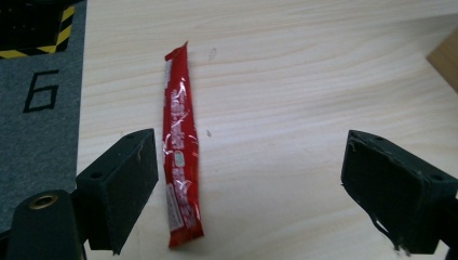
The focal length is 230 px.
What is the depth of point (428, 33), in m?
0.238
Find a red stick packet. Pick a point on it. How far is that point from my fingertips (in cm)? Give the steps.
Where the fingertips would meet: at (250, 143), depth ≈ 11.2 cm
Red stick packet: at (180, 133), depth ≈ 16.2 cm
Forward = object depth − fingertip depth = 16.2 − 11.2 = 5.0 cm
Right of the fingertips ≈ -4.3 cm
Down from the fingertips ≈ -0.4 cm
Straight-line distance = √(forward² + right² + down²) = √(5.0² + (-4.3)² + (-0.4)²) = 6.6 cm
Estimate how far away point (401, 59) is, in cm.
21.8
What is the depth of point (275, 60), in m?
0.210
